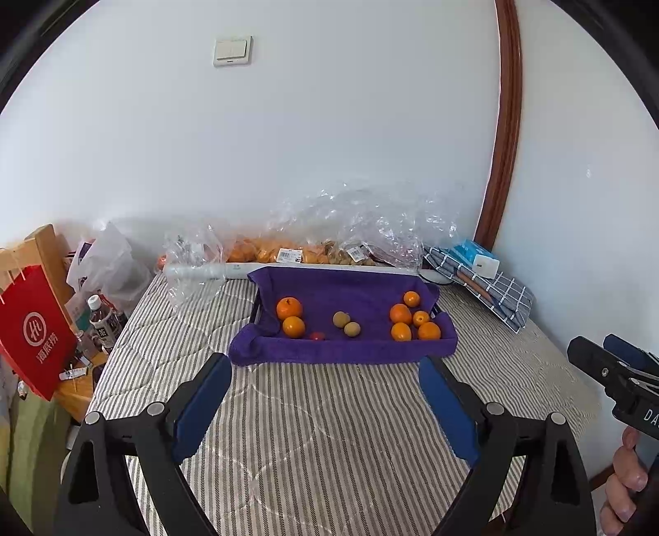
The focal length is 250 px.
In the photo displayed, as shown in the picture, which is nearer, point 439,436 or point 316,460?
point 316,460

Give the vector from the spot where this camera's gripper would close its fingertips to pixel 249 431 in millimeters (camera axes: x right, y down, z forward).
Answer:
(-88, 134, 118)

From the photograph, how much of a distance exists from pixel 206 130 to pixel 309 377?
1.886ft

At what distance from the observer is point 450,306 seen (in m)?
0.509

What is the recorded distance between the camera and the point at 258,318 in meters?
0.407

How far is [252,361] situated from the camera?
33.5 centimetres

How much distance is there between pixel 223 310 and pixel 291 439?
0.267m

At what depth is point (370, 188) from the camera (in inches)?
24.23

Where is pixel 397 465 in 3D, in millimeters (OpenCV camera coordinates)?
(81, 202, 225)

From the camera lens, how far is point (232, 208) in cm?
58.6

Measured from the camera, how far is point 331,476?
0.213 m

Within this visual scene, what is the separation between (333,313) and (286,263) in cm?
16.9

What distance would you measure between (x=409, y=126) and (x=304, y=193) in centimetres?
33.5

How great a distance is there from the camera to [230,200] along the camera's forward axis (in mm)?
575

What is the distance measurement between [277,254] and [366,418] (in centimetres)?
41.7

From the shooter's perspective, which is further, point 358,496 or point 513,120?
point 513,120

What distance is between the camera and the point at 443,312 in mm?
423

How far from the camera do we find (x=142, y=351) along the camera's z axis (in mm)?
315

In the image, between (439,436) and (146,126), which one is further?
(146,126)

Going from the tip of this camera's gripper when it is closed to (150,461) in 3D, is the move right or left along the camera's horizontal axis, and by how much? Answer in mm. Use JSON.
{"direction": "left", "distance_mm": 48}

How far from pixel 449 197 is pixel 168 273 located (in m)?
0.759

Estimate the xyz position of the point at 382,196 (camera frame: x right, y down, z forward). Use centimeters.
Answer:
(14.5, -22.5, 60.5)

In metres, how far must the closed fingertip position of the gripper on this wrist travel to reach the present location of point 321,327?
0.285

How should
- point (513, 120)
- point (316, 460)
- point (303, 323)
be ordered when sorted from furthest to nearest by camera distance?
point (513, 120)
point (303, 323)
point (316, 460)

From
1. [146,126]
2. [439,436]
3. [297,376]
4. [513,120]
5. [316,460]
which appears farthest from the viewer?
[513,120]

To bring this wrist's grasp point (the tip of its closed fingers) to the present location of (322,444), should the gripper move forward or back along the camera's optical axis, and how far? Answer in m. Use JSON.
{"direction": "forward", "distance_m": 0.116}

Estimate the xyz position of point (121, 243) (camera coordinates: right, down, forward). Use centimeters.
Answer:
(-50.1, -10.4, 46.6)
